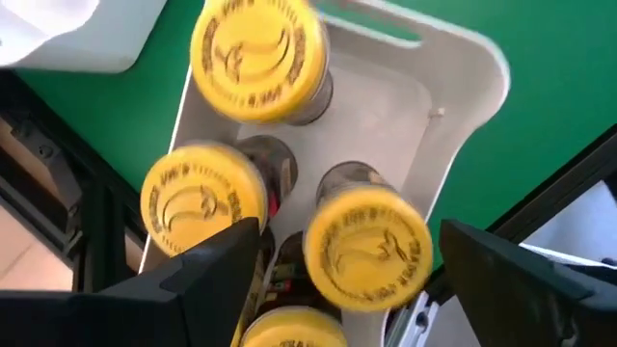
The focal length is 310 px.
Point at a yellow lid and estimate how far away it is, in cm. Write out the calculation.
Pixel: (257, 42)
Edge pixels: (191, 61), (325, 61)
Size in pixels = 325 - 191 = 134 px
Real size ≈ 4.8 cm
Distance = focal length · real size / size in pixels = 310 · 4.8 / 134 = 11.1 cm
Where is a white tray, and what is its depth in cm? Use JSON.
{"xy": [420, 91], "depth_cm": 20.8}
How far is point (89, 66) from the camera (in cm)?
18.9
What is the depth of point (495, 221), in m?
0.222
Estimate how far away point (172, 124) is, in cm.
22.8
